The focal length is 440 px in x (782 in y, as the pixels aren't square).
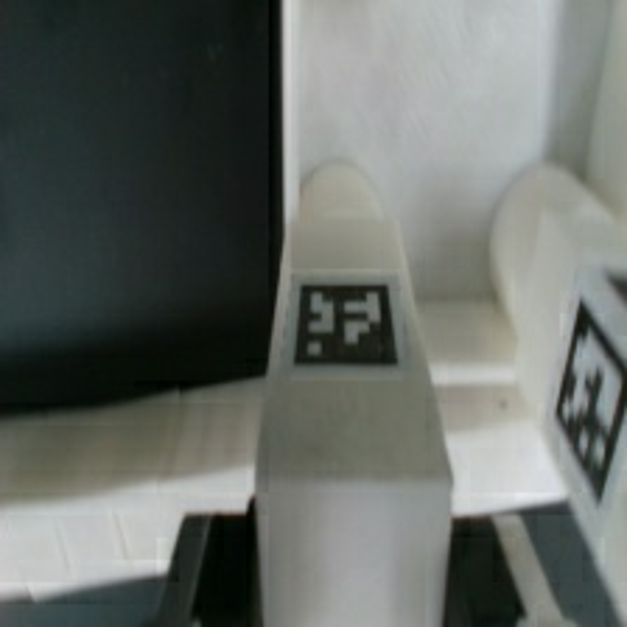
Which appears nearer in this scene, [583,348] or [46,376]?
[583,348]

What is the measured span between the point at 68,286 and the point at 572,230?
159 millimetres

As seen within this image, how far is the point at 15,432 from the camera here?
16.1 cm

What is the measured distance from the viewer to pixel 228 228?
0.494ft

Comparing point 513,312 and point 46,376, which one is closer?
point 513,312

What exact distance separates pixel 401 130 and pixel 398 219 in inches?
0.68

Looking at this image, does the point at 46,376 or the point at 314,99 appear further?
the point at 46,376

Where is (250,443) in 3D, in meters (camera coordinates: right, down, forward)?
(-0.022, 0.025, 0.145)

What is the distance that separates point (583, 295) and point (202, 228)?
113mm

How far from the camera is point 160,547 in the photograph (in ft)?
0.476

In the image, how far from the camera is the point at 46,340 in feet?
0.521

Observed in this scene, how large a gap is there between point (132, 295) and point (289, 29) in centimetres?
7.6

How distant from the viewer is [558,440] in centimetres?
11.5

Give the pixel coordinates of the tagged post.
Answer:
(345,337)

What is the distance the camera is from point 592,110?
143 millimetres

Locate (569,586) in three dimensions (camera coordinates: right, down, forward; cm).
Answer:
(11.3, 7.0, 19.9)

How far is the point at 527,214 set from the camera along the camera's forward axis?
0.452 ft

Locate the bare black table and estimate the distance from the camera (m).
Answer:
(127, 197), 0.147 m

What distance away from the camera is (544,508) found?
0.614 ft
